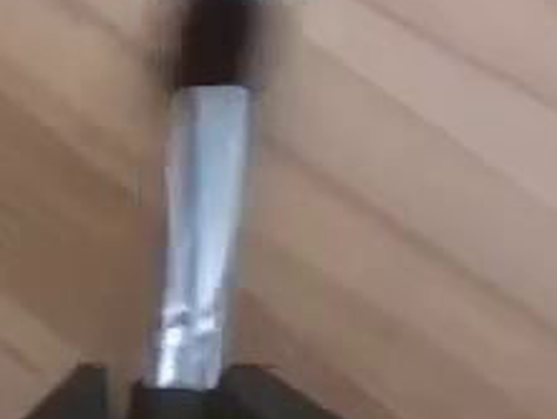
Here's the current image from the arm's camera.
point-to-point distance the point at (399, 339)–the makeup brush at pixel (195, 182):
3.4 centimeters
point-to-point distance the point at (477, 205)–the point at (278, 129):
3.0 centimeters
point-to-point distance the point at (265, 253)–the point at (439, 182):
2.9 centimeters
